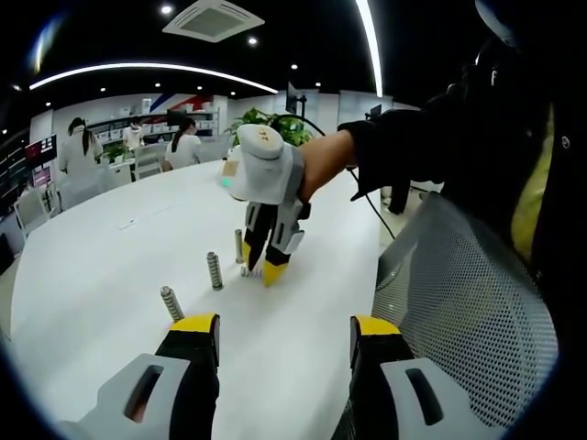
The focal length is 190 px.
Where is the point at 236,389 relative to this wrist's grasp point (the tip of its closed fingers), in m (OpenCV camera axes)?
(-0.054, 0.095, 0.017)

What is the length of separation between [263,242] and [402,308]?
21.9cm

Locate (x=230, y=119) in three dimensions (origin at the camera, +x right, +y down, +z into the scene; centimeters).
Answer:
(-202.5, -375.3, 574.8)

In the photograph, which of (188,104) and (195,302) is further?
(188,104)

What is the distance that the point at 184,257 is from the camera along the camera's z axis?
310mm

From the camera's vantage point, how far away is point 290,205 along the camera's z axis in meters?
0.213

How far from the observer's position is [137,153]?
2051 millimetres

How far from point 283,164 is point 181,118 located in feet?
13.902

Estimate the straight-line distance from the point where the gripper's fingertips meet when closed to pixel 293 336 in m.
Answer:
0.106

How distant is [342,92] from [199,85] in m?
4.148

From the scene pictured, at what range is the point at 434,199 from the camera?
0.850 feet

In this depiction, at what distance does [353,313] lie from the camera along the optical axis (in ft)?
0.761

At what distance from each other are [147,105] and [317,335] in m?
5.670

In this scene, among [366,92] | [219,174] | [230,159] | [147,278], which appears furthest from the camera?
[366,92]

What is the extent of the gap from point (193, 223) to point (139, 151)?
281.3 cm

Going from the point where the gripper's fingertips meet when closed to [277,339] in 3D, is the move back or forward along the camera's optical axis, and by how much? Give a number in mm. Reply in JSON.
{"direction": "forward", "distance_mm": 78}

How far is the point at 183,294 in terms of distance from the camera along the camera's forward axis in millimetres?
234

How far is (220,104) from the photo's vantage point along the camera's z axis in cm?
522.1

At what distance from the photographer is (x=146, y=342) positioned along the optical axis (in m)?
0.152

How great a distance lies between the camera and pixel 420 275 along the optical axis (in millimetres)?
227

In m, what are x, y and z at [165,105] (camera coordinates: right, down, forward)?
(-3.486, -3.449, 3.828)

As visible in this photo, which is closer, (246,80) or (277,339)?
(277,339)

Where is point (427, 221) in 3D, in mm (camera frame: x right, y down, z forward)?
(231, -11, 264)

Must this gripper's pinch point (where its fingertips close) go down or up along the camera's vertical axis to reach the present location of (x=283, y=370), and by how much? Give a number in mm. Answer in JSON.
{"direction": "down", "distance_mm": 86}

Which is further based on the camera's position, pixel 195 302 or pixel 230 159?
pixel 195 302

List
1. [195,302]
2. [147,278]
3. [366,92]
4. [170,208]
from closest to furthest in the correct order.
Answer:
1. [195,302]
2. [147,278]
3. [170,208]
4. [366,92]

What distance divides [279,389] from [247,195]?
190mm
